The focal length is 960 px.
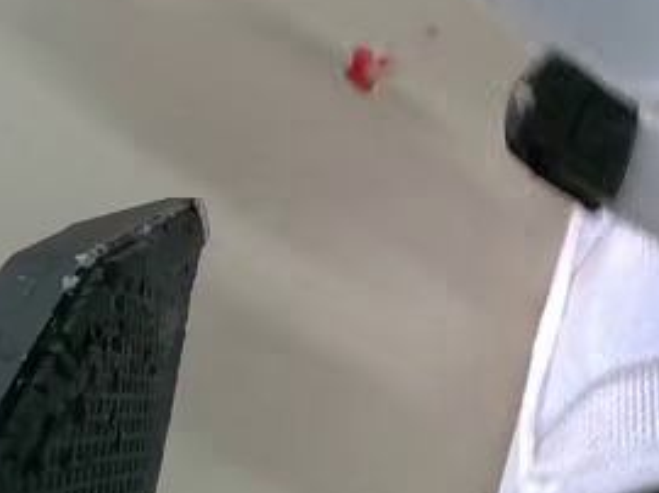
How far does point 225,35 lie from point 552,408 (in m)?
0.106

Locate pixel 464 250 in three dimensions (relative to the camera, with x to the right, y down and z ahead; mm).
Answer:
(28, 1, 194)

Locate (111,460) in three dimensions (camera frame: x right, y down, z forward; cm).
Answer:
(-1.7, 1.7, 7.9)

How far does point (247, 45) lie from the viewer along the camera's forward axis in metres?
0.210

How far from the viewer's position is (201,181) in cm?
18.7

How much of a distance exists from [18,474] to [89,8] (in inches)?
6.10

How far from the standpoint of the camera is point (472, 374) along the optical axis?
177 mm

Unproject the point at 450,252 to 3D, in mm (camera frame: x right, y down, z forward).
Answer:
(24, 1, 192)

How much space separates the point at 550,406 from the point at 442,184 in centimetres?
5.6

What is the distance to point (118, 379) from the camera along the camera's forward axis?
0.081 meters

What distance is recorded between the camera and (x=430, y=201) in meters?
0.198

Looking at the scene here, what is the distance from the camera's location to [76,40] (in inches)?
7.80

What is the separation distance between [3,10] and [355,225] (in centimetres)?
8.3

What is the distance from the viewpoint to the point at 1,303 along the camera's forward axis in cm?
7.5

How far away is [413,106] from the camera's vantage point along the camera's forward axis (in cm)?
21.2

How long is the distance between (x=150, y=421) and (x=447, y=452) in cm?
8.9

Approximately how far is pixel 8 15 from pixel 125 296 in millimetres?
133

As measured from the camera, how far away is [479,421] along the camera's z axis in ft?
0.564
